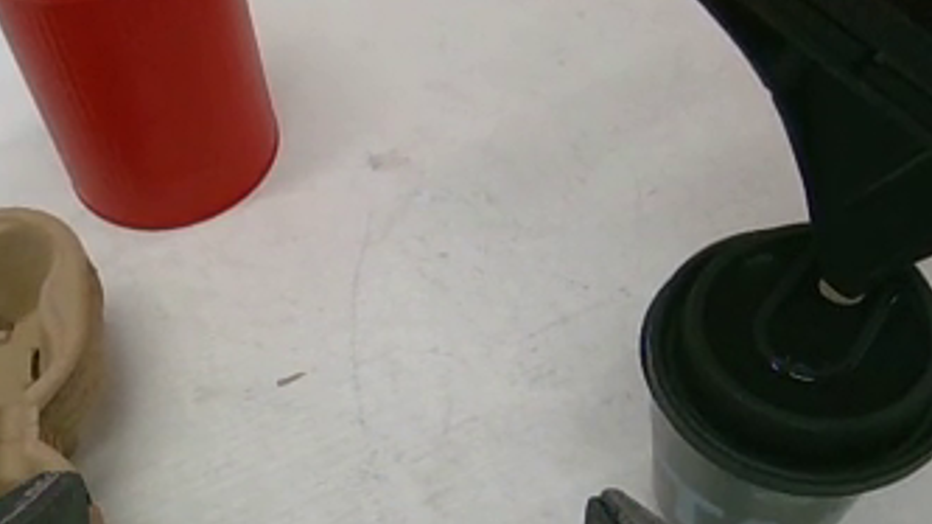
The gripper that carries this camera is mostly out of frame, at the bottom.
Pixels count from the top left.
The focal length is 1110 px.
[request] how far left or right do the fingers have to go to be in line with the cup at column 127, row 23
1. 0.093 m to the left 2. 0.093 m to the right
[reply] 1. 0.093 m to the left
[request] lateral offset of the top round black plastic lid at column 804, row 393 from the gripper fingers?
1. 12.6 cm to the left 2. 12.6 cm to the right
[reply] 2. 12.6 cm to the right
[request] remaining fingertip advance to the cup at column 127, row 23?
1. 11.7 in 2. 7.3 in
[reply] 1. 11.7 in
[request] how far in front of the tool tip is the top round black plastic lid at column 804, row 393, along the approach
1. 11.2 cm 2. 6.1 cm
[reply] 1. 11.2 cm
